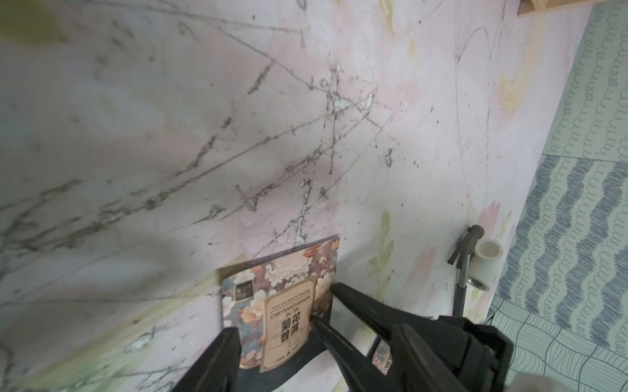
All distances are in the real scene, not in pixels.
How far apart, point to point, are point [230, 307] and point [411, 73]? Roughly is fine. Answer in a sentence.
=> Taking depth into account, point [230, 307] and point [411, 73] are 181 millimeters apart.
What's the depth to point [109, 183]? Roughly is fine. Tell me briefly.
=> Point [109, 183] lies at roughly 85 millimeters from the camera.
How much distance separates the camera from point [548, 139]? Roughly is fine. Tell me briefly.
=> From the lens, point [548, 139] is about 602 millimeters away.
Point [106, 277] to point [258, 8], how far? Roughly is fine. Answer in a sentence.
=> In the real scene, point [106, 277] and point [258, 8] are separated by 112 millimeters, point to point.
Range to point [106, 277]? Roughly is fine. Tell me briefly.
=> The distance between the lens and point [106, 277] is 91 millimeters.
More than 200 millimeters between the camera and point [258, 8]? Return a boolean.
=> False
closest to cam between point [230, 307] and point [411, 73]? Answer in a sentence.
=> For point [230, 307] versus point [411, 73], closer to the camera is point [230, 307].
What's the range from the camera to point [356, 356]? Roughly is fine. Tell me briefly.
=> The depth of point [356, 356] is 142 millimeters.
